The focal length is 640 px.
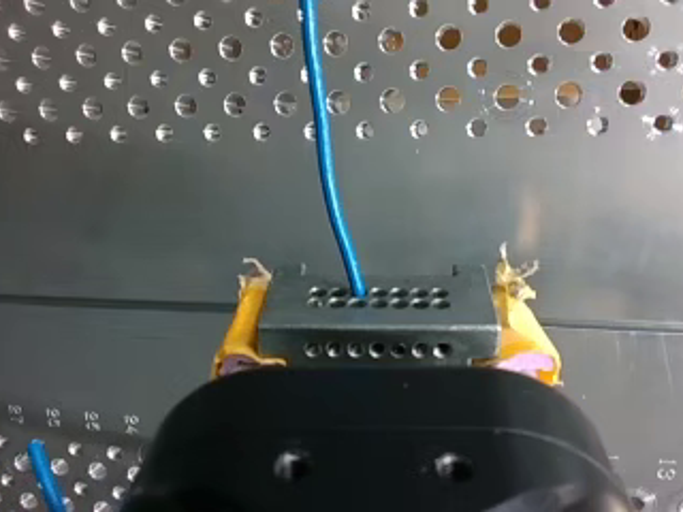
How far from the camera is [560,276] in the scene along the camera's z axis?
223 mm

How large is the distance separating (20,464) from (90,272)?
4.22 inches

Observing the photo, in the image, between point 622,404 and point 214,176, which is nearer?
point 622,404

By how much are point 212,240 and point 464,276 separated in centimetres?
15.3

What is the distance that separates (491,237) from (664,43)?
83 mm

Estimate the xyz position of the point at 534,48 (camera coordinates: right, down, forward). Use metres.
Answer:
(0.064, -0.069, 0.210)

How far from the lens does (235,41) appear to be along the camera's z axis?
0.24 meters

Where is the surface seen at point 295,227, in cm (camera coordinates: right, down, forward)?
(-1.8, -1.1, 24.6)

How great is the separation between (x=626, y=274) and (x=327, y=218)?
0.357ft

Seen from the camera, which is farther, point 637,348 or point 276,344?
point 637,348

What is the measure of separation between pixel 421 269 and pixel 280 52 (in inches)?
3.71

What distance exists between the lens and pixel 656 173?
0.682 feet

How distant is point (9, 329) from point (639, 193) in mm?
265

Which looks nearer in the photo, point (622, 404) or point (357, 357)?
point (357, 357)

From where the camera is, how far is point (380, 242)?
23.8 centimetres

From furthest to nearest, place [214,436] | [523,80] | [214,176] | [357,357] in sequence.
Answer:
[214,176] > [523,80] > [357,357] > [214,436]

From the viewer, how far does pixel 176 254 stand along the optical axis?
0.26 meters

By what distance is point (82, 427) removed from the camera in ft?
0.96

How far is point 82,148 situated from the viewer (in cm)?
26.3

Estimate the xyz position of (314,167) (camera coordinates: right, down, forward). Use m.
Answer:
(-0.010, -0.033, 0.239)

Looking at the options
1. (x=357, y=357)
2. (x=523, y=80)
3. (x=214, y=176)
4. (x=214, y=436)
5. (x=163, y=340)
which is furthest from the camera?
(x=163, y=340)

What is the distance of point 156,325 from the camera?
27.2 cm

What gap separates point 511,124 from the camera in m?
0.22
